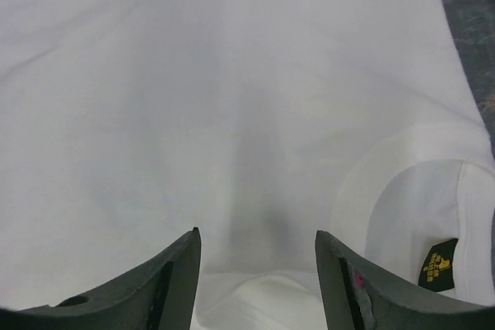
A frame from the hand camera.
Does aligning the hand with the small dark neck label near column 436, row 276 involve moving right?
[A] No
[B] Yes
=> B
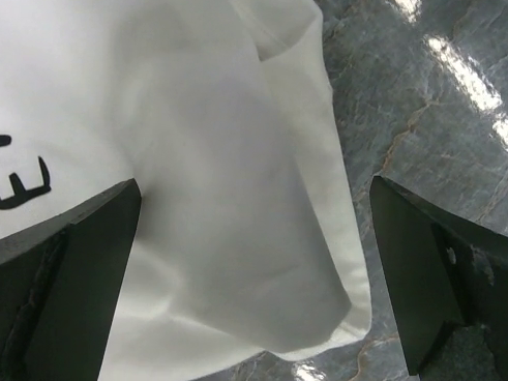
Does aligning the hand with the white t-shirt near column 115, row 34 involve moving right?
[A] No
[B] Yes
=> A
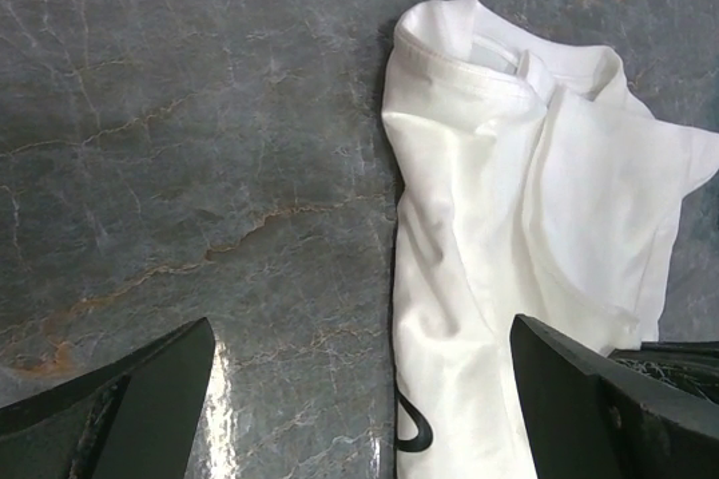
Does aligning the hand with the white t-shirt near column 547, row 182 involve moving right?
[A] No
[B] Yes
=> B
